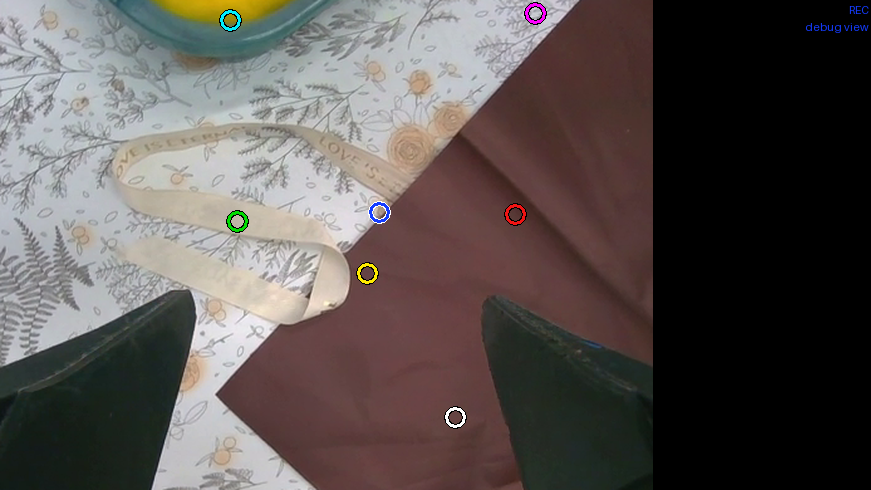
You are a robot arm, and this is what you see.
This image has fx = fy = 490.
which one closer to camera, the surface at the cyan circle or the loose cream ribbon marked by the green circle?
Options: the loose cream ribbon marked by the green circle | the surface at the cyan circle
the surface at the cyan circle

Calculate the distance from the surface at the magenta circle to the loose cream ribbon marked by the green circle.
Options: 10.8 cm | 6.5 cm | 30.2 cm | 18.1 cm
30.2 cm

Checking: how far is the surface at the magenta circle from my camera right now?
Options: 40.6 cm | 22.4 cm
40.6 cm

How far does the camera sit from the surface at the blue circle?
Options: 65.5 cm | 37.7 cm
37.7 cm

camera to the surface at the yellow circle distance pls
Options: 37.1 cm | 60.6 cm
37.1 cm

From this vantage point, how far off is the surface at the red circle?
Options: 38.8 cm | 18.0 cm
38.8 cm

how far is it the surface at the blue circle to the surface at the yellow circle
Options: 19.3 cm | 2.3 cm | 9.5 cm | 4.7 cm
4.7 cm

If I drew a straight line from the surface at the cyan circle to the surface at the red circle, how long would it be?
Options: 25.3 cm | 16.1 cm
25.3 cm

